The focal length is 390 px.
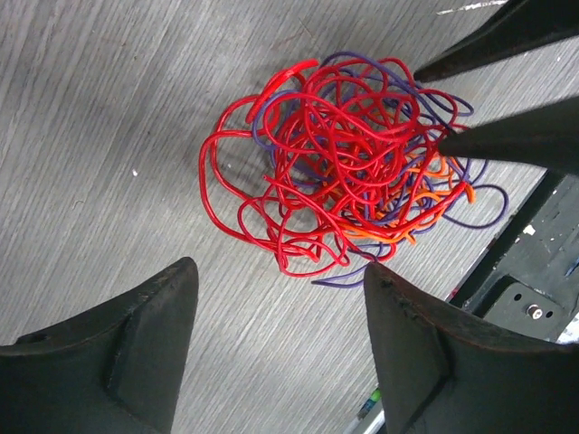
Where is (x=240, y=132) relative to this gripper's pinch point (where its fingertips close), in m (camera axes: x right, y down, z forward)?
(-0.019, -0.058, 0.034)

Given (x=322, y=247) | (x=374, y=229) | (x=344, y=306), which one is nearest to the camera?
(x=374, y=229)

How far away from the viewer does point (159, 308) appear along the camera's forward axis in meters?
0.10

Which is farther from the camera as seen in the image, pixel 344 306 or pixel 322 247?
pixel 344 306

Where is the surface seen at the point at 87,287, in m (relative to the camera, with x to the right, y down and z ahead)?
(-0.107, 0.037, 0.204)

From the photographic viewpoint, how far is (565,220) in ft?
0.89

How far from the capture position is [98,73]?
0.550 ft

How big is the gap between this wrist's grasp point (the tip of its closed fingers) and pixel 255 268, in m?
0.08

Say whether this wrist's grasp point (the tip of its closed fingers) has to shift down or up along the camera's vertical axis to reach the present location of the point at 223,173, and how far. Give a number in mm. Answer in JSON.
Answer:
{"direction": "up", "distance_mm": 41}

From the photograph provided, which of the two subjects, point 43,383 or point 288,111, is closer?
point 43,383

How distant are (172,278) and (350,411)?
23.2cm

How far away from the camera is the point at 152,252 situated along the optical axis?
20.5cm

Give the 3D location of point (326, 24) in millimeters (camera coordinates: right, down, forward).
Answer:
(17, -90, 184)

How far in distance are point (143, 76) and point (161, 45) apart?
0.051 feet

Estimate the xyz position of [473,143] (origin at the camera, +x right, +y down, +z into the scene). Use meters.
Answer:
(0.069, -0.028, 0.147)

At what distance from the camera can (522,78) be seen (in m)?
0.22

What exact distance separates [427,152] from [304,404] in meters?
0.20

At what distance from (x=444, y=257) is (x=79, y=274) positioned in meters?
0.22

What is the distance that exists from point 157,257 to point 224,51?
4.29 inches

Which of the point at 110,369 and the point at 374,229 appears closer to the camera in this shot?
the point at 110,369

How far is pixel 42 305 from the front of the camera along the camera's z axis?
0.20m

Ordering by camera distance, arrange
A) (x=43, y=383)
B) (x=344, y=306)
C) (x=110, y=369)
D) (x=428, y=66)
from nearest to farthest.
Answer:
1. (x=43, y=383)
2. (x=110, y=369)
3. (x=428, y=66)
4. (x=344, y=306)

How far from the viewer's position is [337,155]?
0.16 meters

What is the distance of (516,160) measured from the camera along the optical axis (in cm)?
13.5

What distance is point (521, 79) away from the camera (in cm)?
22.1

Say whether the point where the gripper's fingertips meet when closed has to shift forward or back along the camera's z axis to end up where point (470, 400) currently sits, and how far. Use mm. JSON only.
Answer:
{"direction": "back", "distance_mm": 86}

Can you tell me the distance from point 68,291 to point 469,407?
0.657 feet
